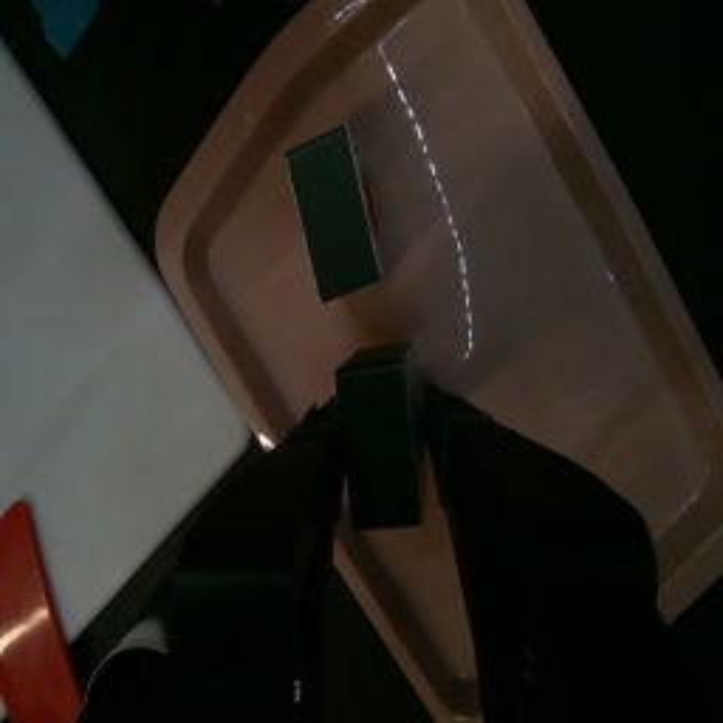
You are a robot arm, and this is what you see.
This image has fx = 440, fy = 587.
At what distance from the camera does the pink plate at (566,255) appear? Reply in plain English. Estimated at 16.7 cm.
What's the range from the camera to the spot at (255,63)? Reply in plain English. I'd say 15.8 cm.
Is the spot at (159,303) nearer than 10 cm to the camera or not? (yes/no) no
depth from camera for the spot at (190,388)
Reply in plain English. It's roughly 18.6 cm from the lens.
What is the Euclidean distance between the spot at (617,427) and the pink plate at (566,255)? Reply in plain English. Around 5.5 cm, point to point.
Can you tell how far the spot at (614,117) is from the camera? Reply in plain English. 16.0 cm or so.
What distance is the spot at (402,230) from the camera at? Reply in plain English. Close to 17.1 cm.
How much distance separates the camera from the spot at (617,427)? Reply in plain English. Roughly 17.4 cm.
